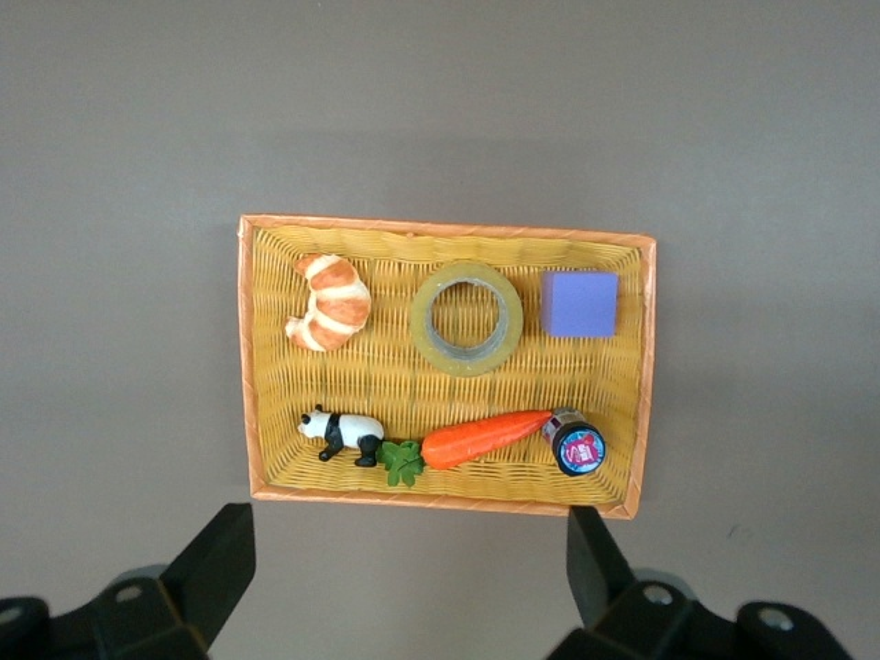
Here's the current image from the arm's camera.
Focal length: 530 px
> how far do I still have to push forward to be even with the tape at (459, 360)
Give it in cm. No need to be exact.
36 cm.
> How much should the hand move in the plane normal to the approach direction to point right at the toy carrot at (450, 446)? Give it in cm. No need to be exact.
Right 2 cm; down 9 cm.
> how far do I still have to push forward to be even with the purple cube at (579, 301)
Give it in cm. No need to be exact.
35 cm.
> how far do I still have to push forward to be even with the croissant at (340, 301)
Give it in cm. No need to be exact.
36 cm.
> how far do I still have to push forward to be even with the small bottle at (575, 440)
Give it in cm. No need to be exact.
33 cm.
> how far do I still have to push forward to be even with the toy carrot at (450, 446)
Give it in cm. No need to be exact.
39 cm.
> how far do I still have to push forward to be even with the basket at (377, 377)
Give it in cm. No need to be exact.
42 cm.
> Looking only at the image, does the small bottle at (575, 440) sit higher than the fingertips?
Yes.
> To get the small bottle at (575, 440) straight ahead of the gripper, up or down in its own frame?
Down.
